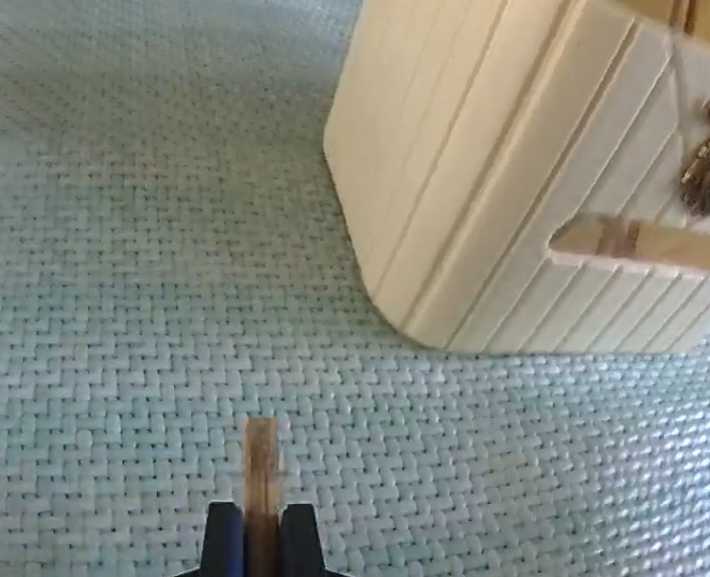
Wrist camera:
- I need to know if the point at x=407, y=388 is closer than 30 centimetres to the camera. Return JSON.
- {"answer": true}
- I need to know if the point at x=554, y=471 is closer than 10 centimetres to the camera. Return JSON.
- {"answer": false}
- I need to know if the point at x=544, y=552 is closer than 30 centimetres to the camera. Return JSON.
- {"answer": true}
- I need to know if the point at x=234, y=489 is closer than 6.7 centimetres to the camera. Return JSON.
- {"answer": false}
